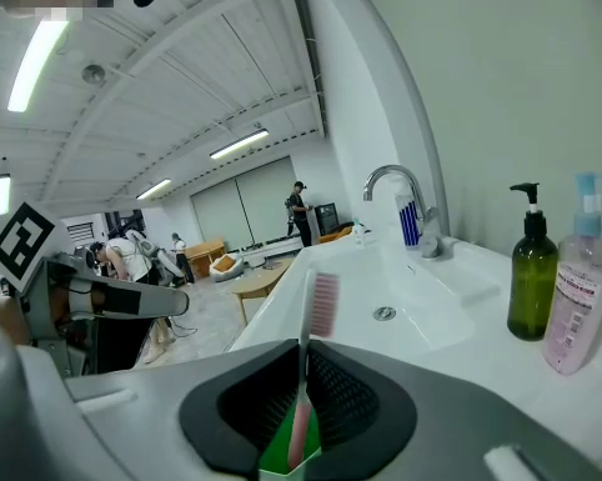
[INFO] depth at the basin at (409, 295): 468mm
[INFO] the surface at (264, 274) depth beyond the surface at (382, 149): 1303mm
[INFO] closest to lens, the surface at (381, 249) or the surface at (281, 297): the surface at (281, 297)
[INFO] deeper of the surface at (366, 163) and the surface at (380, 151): the surface at (366, 163)
